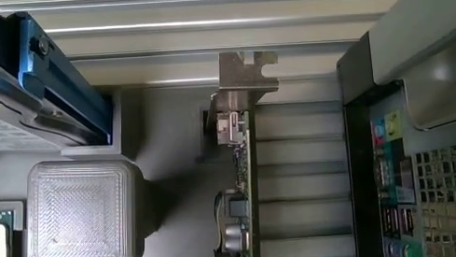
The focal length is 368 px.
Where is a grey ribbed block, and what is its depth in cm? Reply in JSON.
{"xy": [80, 215], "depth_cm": 9.2}
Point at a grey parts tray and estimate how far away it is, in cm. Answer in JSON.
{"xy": [169, 136], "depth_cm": 23.8}
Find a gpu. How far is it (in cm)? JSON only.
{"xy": [238, 248], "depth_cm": 16.0}
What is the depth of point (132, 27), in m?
0.250
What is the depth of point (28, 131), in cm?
15.9
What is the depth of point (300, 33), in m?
0.247
